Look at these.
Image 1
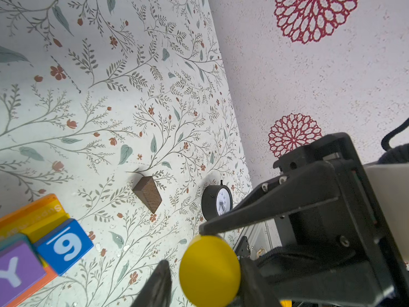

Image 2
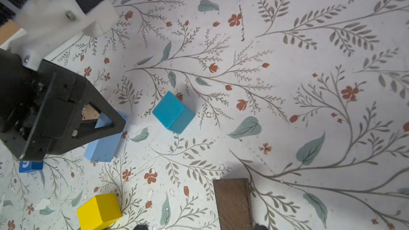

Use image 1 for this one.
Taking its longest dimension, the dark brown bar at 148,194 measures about 5.7 cm.
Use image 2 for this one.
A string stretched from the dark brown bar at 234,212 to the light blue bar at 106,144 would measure 16.1 cm.
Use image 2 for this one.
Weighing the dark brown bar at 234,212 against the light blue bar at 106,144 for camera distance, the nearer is the dark brown bar.
